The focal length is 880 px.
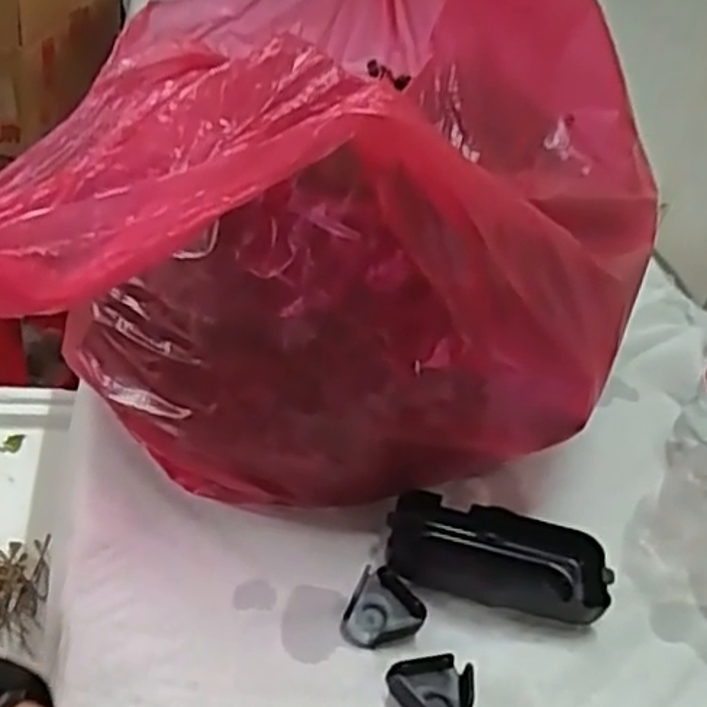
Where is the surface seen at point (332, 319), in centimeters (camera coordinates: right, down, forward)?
(-1.1, -1.6, 42.3)

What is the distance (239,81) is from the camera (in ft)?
1.212

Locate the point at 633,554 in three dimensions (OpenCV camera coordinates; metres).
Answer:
(0.152, 0.111, 0.498)

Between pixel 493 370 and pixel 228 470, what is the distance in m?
0.140

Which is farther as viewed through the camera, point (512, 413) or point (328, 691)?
point (512, 413)

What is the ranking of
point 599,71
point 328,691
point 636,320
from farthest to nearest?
1. point 636,320
2. point 599,71
3. point 328,691

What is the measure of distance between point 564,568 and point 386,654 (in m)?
0.113

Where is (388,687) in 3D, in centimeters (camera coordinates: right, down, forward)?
(1.6, 15.5, 40.3)

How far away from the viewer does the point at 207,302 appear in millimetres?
422

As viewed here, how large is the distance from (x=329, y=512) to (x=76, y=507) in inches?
5.38

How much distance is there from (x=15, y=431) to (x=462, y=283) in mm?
742

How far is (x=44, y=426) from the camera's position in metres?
0.998

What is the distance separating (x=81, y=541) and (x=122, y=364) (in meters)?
0.093

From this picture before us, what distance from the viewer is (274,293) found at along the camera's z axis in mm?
418

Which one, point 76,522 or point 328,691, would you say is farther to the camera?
point 76,522

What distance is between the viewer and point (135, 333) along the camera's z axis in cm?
44.5

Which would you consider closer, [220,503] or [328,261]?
[328,261]

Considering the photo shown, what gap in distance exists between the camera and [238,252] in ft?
1.391

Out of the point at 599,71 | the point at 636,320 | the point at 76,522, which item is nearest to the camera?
the point at 76,522

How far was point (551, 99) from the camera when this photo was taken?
58.9 cm

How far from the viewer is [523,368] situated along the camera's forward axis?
1.425 feet

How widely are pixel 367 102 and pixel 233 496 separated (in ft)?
0.778

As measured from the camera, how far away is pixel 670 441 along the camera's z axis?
604 millimetres
